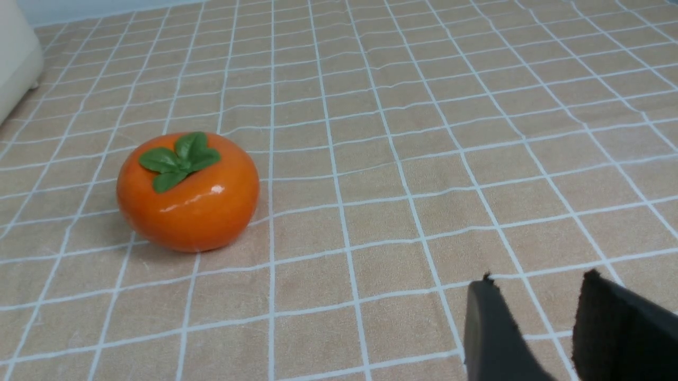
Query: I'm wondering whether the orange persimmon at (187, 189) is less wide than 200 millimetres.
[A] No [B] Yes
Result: [B] Yes
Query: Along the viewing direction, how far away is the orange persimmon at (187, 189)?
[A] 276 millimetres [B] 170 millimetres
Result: [A] 276 millimetres
